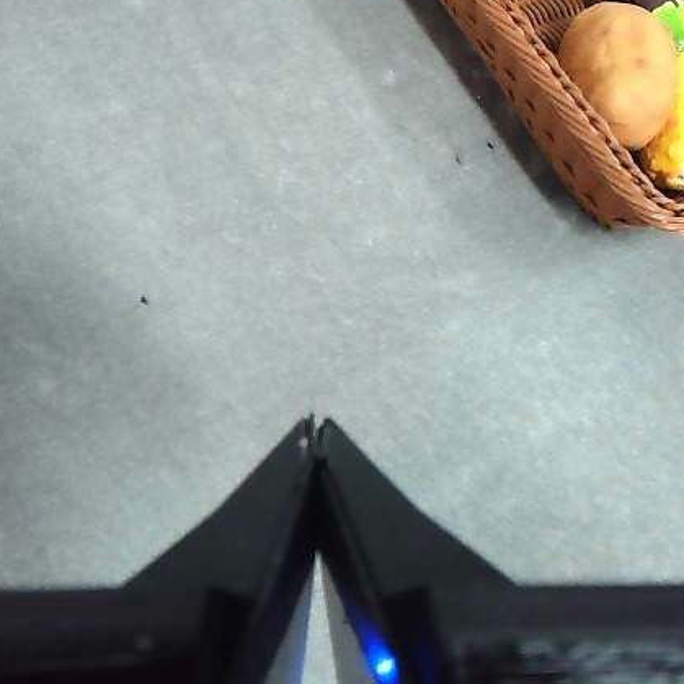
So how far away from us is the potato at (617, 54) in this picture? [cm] 35.6 centimeters.
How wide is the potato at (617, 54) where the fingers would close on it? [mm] 53 millimeters.
